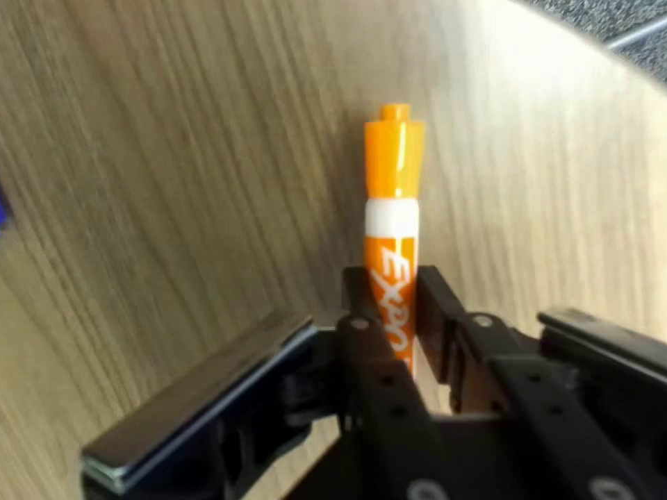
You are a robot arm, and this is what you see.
[request] Tell me how far it is between the spot at 558,68 and the orange marker at 394,163. Use inches.
[reply] 2.9 inches
[request] Camera-to-orange marker at 394,163 range in inches?
[reply] 6.4 inches
[request] At what distance from the camera does the spot at 558,68 appear in inches?
[reply] 7.3 inches
[request] dist the spot at 129,105 to the spot at 135,448 in inches?
[reply] 5.7 inches
